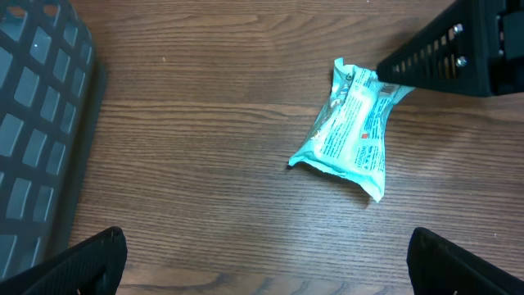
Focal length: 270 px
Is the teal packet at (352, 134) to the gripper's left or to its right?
right

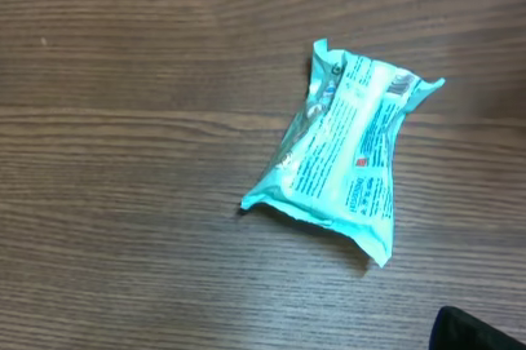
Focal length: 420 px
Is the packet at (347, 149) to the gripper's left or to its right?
right

